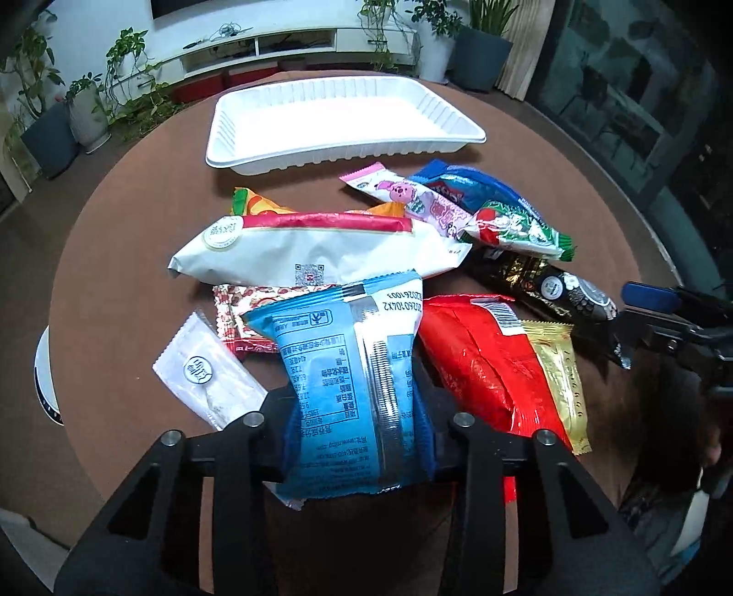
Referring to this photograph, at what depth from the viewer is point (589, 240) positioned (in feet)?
1.020

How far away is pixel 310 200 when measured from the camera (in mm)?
266

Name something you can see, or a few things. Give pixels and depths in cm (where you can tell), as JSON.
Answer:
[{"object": "white low cabinet", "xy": [292, 41]}, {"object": "light-blue packet", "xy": [349, 377], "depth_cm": 9.6}]

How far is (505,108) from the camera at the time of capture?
170.2cm

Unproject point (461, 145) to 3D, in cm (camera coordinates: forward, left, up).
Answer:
(30.4, -12.9, 18.5)

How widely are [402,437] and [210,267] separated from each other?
142 millimetres

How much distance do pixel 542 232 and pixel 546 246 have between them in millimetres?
13

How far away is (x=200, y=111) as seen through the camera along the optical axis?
397mm

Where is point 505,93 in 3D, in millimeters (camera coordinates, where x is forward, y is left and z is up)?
(1897, -1382, 1875)

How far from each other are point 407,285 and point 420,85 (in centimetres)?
43.3

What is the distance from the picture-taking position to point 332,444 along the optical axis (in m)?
0.089

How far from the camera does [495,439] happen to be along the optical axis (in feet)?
0.229

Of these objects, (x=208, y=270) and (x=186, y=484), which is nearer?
(x=186, y=484)

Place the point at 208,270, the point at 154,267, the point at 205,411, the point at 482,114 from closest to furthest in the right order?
the point at 205,411 < the point at 208,270 < the point at 154,267 < the point at 482,114

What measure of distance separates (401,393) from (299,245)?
0.102 meters

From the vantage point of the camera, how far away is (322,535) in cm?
13.5

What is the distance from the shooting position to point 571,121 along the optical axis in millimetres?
1659

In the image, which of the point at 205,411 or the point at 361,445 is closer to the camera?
the point at 361,445
